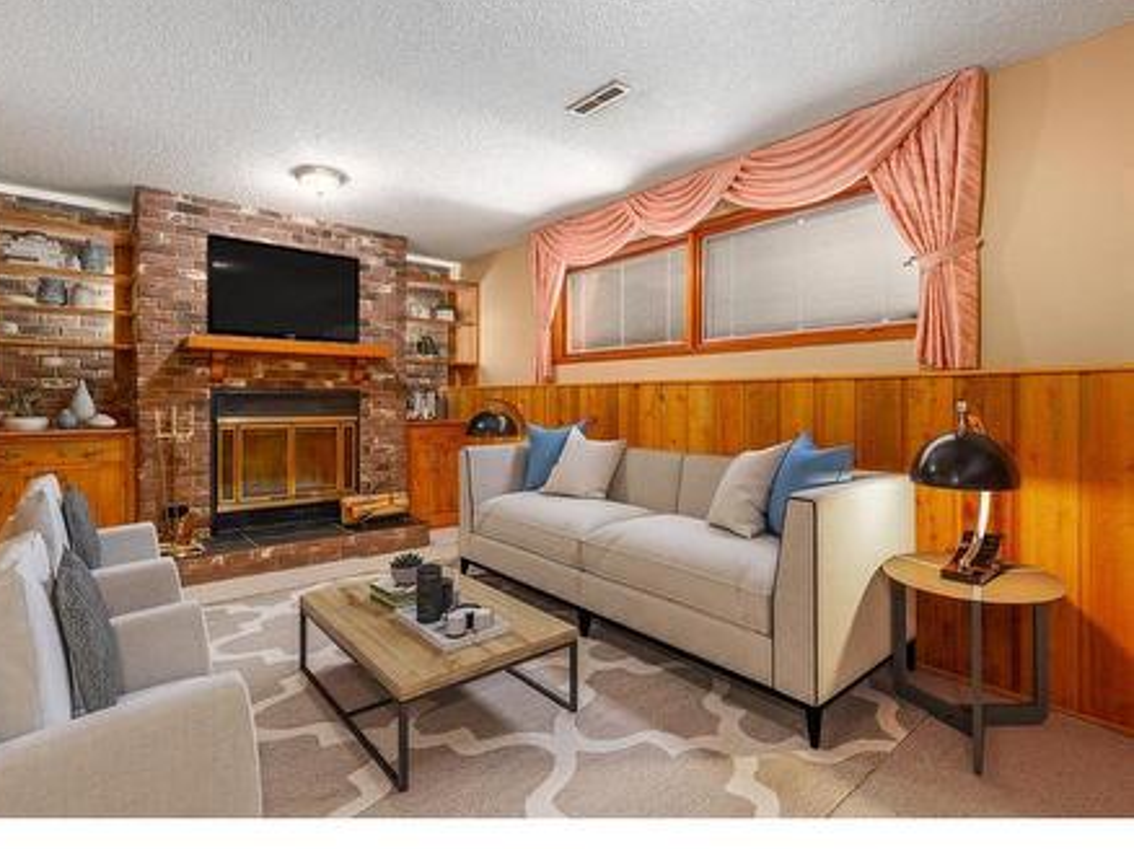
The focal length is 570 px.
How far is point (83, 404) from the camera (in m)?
3.756
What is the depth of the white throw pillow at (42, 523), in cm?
176.3
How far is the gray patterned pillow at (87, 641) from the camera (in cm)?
124.7
